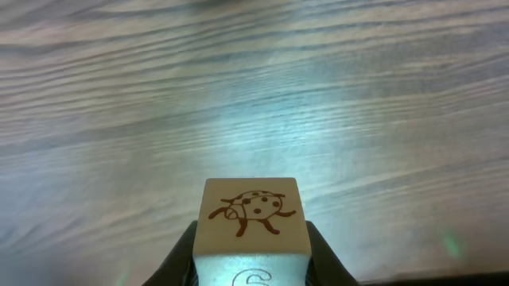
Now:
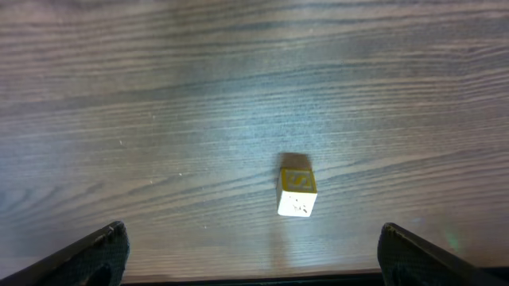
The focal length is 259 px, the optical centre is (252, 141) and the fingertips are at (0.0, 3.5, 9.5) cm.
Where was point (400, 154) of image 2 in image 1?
[382, 172]
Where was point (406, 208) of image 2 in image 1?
[396, 222]
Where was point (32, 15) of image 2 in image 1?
out of view
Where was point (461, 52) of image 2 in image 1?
[433, 69]
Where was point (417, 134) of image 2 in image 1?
[397, 152]
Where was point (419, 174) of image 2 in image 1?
[404, 189]
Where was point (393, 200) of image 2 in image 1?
[381, 216]
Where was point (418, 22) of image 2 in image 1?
[384, 43]
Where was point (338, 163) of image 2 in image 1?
[319, 184]
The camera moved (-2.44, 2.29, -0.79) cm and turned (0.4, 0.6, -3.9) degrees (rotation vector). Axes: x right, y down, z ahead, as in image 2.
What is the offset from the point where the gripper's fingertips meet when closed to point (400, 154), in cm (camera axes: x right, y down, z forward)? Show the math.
Match in image 1: (382, 172)
Lens distortion: small
With the camera's turn undone = (382, 172) rotated by (-0.4, -0.6, 3.9) degrees = (376, 182)
Parallax in y = 182 - 154 = 28 px
Pixels from centre = 182 - 141 = 41 px
Depth = (focal length * move down - pixels from centre * move ahead) / parallax = (259 * 2.29 - 41 * (-0.79)) / 28 = (593.11 - (-32.39)) / 28 = 625.5 / 28 = 22.3 cm
Right of the camera ≈ 12.9 cm
Down from the camera ≈ 1.1 cm
From the fingertips = (right, down, depth) - fingertips = (12.9, 1.1, 22.3) - (0.0, 3.5, 9.5) = (12.9, -2.4, 12.8) cm
Is that point where the fingertips would close? no
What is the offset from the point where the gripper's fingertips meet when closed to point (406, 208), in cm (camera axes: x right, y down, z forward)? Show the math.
Match in image 1: (396, 222)
Lens distortion: small
With the camera's turn undone = (396, 222) rotated by (-0.4, -0.6, 3.9) degrees = (387, 233)
Parallax in y = 233 - 208 = 25 px
Pixels from centre = 233 - 141 = 92 px
Depth = (focal length * move down - pixels from centre * move ahead) / parallax = (259 * 2.29 - 92 * (-0.79)) / 25 = (593.11 - (-72.68)) / 25 = 665.79 / 25 = 26.6 cm
Right of the camera ≈ 16.0 cm
Down from the camera ≈ 6.9 cm
From the fingertips = (right, down, depth) - fingertips = (16.0, 6.9, 26.6) - (0.0, 3.5, 9.5) = (16.0, 3.4, 17.1) cm
Is that point where the fingertips would close? no
